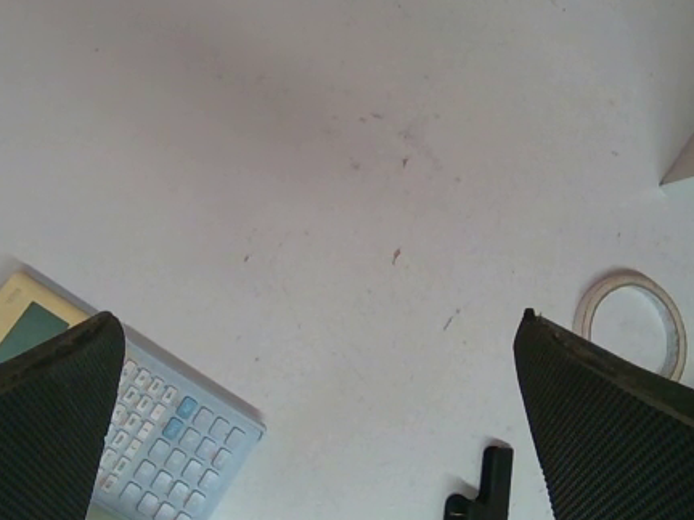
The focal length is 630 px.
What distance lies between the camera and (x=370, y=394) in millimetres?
394

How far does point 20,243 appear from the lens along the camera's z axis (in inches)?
13.31

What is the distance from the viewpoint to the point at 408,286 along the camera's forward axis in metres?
0.411

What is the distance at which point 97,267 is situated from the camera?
350 millimetres

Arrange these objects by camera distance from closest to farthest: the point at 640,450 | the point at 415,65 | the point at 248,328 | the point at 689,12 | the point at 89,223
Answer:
1. the point at 640,450
2. the point at 89,223
3. the point at 248,328
4. the point at 415,65
5. the point at 689,12

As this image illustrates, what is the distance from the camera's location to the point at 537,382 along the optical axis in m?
0.137

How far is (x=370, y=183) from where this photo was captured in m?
0.410

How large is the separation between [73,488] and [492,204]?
0.364 m

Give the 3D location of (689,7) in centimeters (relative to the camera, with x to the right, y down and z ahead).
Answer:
(28.1, -20.7, 51.9)

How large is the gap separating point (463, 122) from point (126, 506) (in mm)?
319

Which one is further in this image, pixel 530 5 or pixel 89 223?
pixel 530 5

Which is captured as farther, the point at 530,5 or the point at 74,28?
the point at 530,5

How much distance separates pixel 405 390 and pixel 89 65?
10.82 inches

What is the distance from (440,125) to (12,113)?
266mm

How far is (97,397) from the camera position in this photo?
0.425 feet

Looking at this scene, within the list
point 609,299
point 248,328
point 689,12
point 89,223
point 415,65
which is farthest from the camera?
point 689,12

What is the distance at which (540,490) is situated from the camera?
42.5cm

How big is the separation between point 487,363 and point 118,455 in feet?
0.774

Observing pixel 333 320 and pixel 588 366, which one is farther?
pixel 333 320

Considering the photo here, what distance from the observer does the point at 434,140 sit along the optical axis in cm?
42.9

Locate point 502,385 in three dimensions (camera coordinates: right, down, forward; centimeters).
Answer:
(10.3, 8.4, 42.5)

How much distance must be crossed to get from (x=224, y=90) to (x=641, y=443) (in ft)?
1.118

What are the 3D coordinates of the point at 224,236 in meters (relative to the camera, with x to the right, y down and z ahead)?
(-0.074, -0.014, 0.375)
